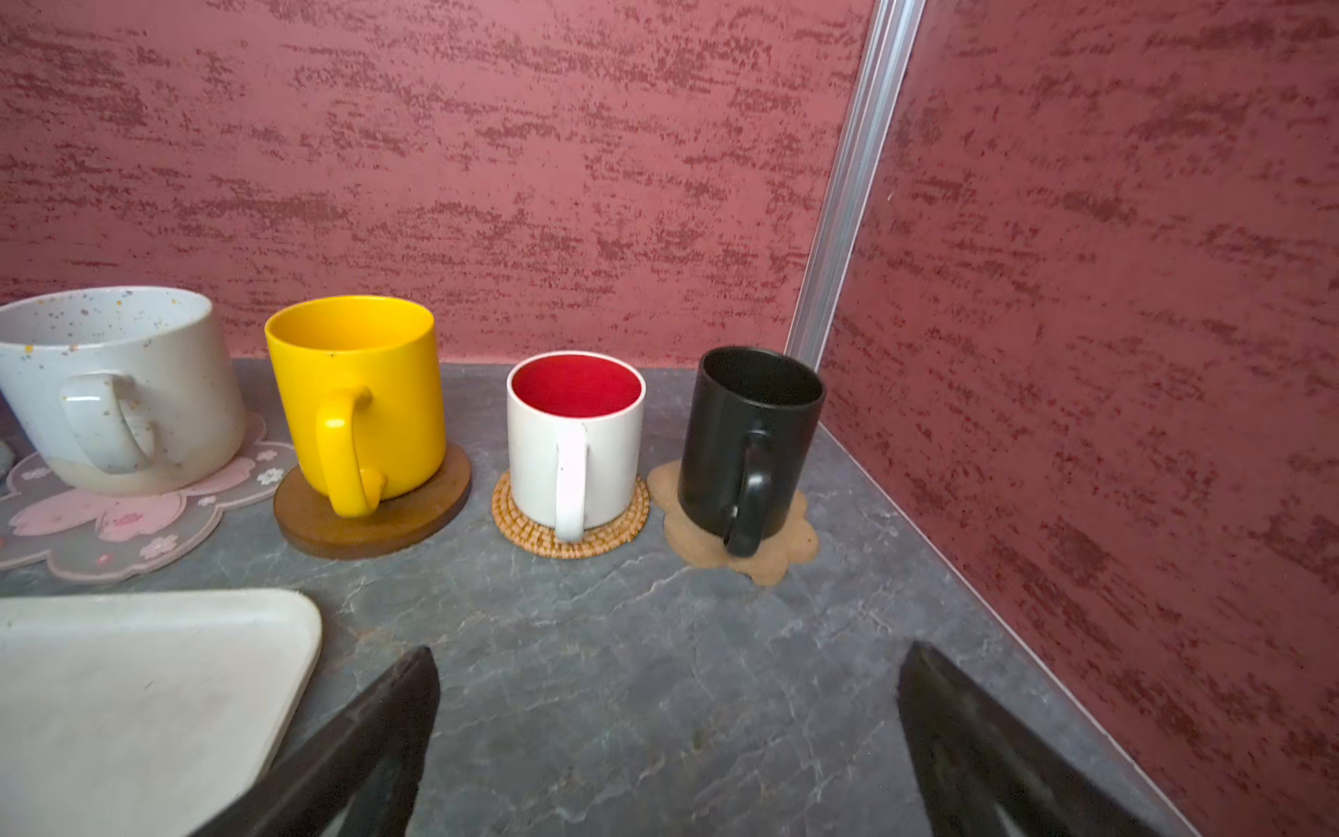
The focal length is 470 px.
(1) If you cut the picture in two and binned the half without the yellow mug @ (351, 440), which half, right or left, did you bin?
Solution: right
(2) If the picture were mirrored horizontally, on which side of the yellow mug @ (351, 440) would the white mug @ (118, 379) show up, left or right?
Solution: right
